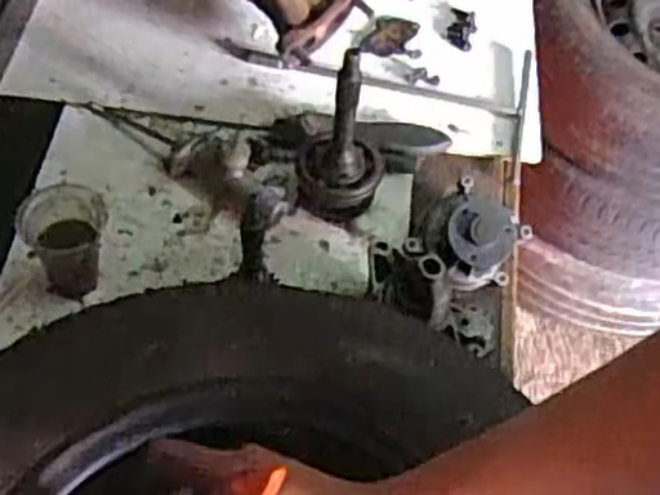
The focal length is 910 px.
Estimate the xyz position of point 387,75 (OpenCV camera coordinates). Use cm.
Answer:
(6.3, -18.8, 99.0)

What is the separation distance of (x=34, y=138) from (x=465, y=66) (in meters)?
0.464

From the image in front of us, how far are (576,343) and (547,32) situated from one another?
59.6 centimetres

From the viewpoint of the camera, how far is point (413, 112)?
0.952 metres

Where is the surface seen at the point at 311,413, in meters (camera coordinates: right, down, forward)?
(-0.013, 0.116, 0.638)

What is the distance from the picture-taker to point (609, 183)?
51.02 inches

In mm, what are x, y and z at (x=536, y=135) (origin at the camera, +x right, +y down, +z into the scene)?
(218, -117, 946)

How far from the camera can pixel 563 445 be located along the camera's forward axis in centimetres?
46.6

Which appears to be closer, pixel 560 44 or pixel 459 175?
pixel 459 175

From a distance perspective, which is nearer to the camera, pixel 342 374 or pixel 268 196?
pixel 342 374

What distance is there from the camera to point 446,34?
1.033m

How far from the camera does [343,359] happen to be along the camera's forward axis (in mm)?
638

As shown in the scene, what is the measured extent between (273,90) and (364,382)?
0.420m

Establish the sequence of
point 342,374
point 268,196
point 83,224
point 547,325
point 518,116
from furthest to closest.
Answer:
1. point 547,325
2. point 518,116
3. point 268,196
4. point 83,224
5. point 342,374

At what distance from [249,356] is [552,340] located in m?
1.040

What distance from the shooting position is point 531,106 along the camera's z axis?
0.976 metres

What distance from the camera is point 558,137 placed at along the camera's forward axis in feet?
4.247

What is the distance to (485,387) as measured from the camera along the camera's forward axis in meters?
0.640

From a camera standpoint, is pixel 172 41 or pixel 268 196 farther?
pixel 172 41

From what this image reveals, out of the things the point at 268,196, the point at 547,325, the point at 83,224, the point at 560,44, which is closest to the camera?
the point at 83,224

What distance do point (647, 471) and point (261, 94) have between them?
61.3 centimetres

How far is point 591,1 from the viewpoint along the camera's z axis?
1.297 m

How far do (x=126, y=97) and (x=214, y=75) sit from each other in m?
0.094
